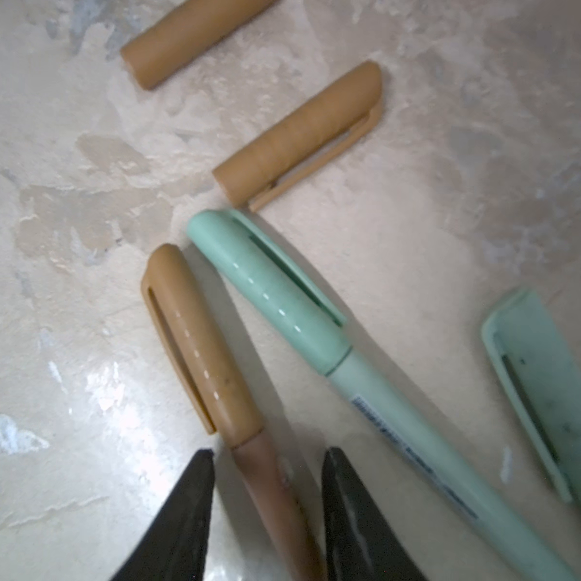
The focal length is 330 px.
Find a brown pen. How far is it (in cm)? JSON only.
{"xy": [278, 507], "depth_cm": 9.1}
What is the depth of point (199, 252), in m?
0.108
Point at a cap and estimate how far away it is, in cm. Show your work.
Pixel: (201, 346)
Endpoints: (151, 254), (242, 442)
Apparent size = sqrt((242 - 151)**2 + (442 - 254)**2) = 209 px
Actual size ~ 5.7 cm
Depth = focal length * actual size / apparent size = 330 * 5.7 / 209 = 9.0 cm
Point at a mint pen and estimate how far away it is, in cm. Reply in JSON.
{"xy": [387, 402], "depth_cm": 8.8}
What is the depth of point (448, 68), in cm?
10.5
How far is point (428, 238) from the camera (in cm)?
10.1
